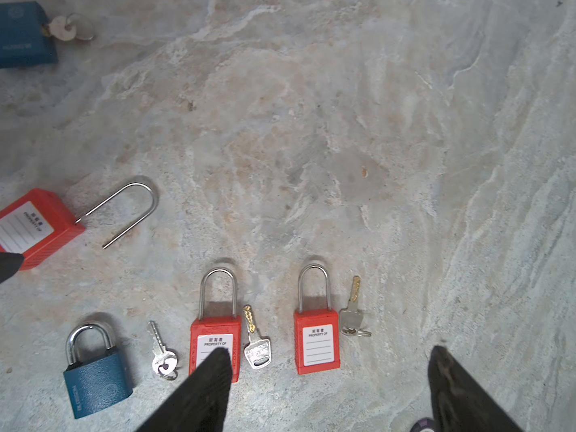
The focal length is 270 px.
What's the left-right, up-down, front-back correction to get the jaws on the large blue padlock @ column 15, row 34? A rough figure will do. 0.24 meters to the left / 0.11 meters up / 0.19 meters forward
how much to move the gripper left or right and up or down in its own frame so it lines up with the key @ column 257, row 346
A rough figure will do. 0.06 meters to the left / 0.13 meters down
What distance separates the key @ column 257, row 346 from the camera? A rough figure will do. Roughly 0.25 meters
